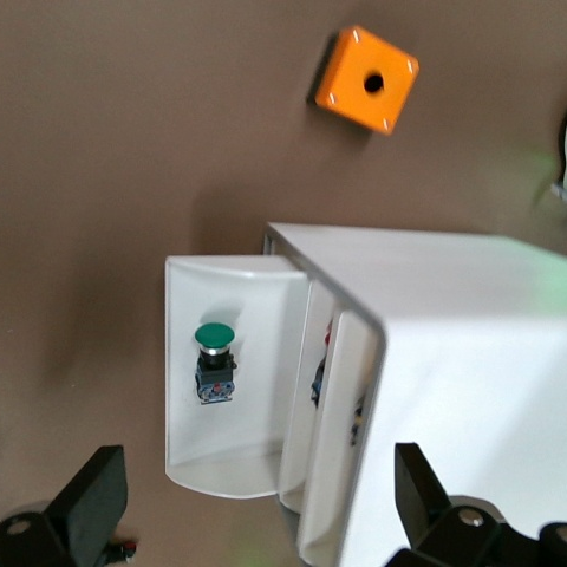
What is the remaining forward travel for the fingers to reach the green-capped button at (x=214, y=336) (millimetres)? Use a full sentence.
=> Moving straight along its axis, the tool tip reaches the level of the green-capped button at (x=214, y=336) after 287 millimetres.
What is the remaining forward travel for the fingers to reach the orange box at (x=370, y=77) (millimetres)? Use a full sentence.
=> Moving straight along its axis, the tool tip reaches the level of the orange box at (x=370, y=77) after 311 millimetres.
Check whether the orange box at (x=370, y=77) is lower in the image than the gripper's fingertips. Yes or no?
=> No.
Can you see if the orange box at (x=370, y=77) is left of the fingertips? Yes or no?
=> no
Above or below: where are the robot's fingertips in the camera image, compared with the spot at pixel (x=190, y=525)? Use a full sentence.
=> The robot's fingertips appear above the spot at pixel (x=190, y=525) in the camera image.
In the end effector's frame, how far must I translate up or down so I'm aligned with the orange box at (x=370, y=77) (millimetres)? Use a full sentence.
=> The TCP, moving up or down in gripper coordinates to center on the orange box at (x=370, y=77), needs to go 230 millimetres up.
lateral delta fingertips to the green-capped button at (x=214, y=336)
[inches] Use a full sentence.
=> Laterally, the green-capped button at (x=214, y=336) lies away from the gripper tips by 2.4 inches left.
